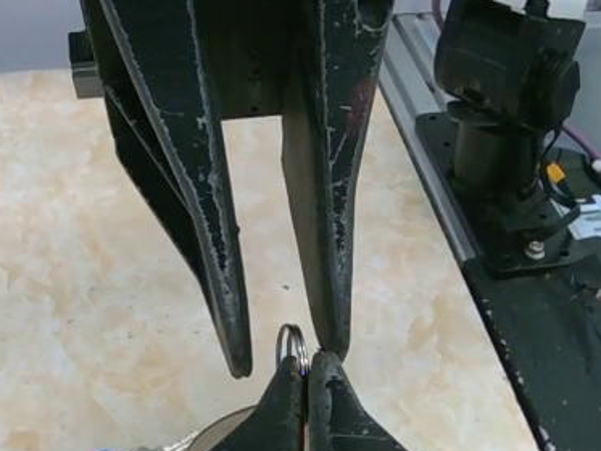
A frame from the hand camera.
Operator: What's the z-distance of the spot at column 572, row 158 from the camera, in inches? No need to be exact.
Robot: That's 23 in.
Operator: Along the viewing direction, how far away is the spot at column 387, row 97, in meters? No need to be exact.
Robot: Roughly 0.65 m.
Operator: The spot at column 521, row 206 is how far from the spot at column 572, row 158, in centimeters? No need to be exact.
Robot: Somewhere around 11 cm.
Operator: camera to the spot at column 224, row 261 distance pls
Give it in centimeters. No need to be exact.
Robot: About 15 cm from the camera.
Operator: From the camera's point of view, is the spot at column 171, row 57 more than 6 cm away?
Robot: yes
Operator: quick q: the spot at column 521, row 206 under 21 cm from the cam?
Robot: no
